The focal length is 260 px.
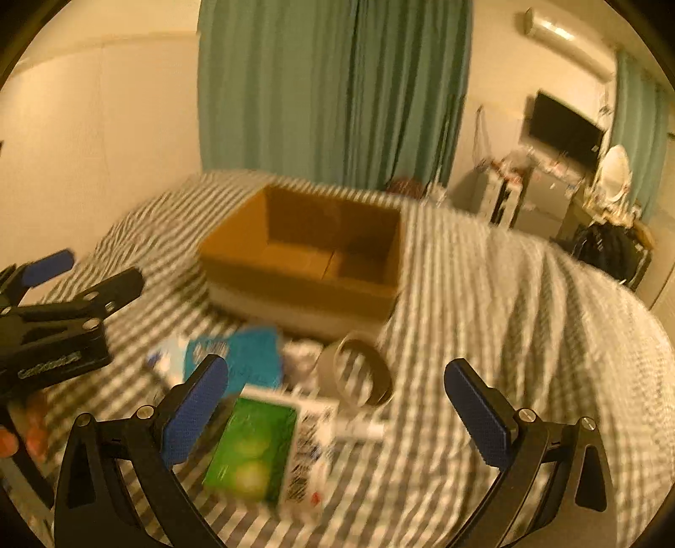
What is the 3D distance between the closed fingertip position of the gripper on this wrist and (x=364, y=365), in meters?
0.18

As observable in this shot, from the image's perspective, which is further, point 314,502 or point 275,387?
point 275,387

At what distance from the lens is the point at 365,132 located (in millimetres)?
1954

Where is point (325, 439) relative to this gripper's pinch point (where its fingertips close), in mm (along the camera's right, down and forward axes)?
(-8, 69, 24)

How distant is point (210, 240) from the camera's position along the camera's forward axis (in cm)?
27.7

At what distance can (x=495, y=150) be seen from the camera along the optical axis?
1.60 metres

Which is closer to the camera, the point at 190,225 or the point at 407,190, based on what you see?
the point at 190,225

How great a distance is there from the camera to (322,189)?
61.6 cm

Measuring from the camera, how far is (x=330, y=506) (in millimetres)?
161

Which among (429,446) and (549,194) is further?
(549,194)

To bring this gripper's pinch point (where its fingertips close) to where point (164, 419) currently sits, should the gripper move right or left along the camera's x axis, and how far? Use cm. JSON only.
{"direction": "left", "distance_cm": 5.3}

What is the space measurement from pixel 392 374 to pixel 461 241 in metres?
0.33

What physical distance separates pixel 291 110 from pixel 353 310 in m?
1.25

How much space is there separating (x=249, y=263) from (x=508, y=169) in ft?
6.52

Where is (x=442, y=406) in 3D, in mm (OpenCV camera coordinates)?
(116, 135, 245)

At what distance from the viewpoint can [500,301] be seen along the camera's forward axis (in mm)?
354

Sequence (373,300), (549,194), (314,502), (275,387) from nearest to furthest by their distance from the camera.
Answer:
(314,502)
(275,387)
(373,300)
(549,194)

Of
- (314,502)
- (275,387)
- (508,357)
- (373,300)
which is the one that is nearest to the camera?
(314,502)

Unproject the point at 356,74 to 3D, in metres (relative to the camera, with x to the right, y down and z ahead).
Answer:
(0.160, -1.686, 1.612)

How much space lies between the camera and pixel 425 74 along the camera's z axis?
1530mm

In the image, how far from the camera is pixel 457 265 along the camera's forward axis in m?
0.42

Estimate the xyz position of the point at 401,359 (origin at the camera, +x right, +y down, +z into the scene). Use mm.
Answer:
(78, 92, 299)

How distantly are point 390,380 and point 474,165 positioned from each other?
83.20 inches

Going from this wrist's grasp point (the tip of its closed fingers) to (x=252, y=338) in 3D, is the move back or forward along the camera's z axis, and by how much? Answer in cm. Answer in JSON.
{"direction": "forward", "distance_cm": 10.6}

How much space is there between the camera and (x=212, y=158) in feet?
2.56

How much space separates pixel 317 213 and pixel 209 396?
0.34m

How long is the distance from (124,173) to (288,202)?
471 mm
